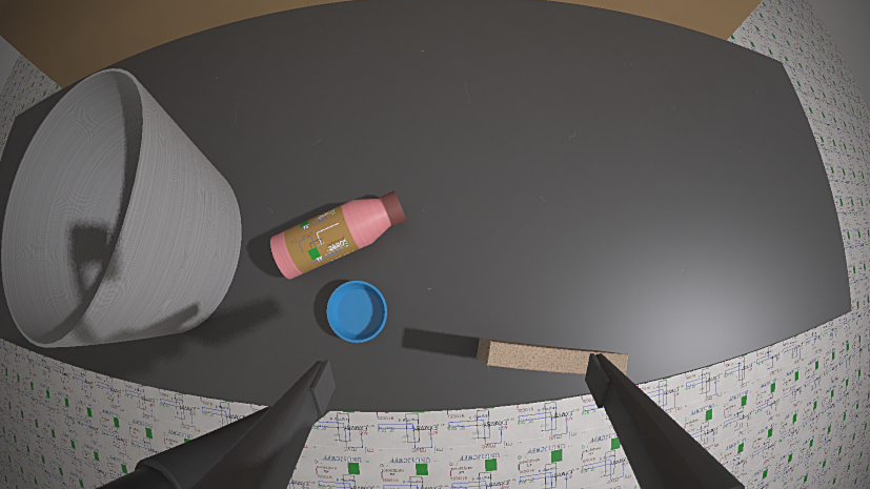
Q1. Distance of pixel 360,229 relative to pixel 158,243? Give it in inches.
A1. 6.7

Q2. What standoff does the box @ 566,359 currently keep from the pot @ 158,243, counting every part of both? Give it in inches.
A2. 9.9

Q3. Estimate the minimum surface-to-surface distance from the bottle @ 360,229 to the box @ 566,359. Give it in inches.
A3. 5.0

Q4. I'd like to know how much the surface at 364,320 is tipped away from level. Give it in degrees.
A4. 0

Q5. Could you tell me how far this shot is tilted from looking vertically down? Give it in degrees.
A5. 12

